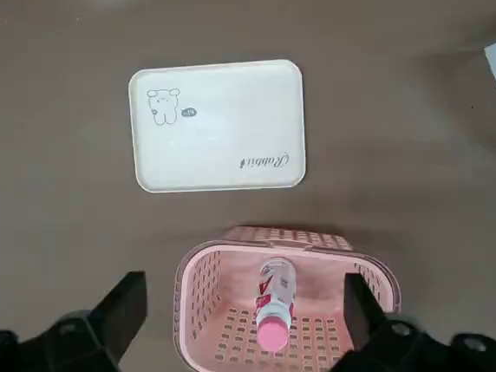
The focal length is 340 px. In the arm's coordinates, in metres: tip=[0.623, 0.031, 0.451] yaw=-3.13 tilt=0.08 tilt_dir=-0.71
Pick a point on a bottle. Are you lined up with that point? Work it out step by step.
Bottle: pixel (277, 274)
Going straight down, the gripper lands at: (280, 178)
Offset right in the image ≈ -0.001 m
Offset up in the image ≈ -0.145 m
Image right, in the arm's axes = (cos(yaw), sin(yaw)) = (cos(-3.13), sin(-3.13)) = (-1.000, -0.012)
Image up, in the arm's axes = (-sin(yaw), cos(yaw)) = (0.012, -1.000)
Move = offset right * image right + offset up * image up = -0.001 * (-1.000, -0.012) + (-0.145) * (0.012, -1.000) = (-0.001, 0.145) m
Target = tip + move = (0.623, 0.031) + (-0.001, 0.145) = (0.622, 0.176) m
Length of the move = sqrt((-0.001)^2 + 0.145^2) = 0.145 m
Lined up (within 0.02 m)? 0.145 >= 0.02, so no
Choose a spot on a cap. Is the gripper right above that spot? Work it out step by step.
Cap: pixel (272, 335)
Going straight down, the gripper lands at: (280, 178)
Offset right in the image ≈ -0.002 m
Offset up in the image ≈ -0.176 m
Image right, in the arm's axes = (cos(yaw), sin(yaw)) = (cos(-3.13), sin(-3.13)) = (-1.000, -0.012)
Image up, in the arm's axes = (-sin(yaw), cos(yaw)) = (0.012, -1.000)
Move = offset right * image right + offset up * image up = -0.002 * (-1.000, -0.012) + (-0.176) * (0.012, -1.000) = (0.000, 0.176) m
Target = tip + move = (0.623, 0.031) + (0.000, 0.176) = (0.623, 0.207) m
Length of the move = sqrt(0.000^2 + 0.176^2) = 0.176 m
Lined up (within 0.02 m)? 0.176 >= 0.02, so no
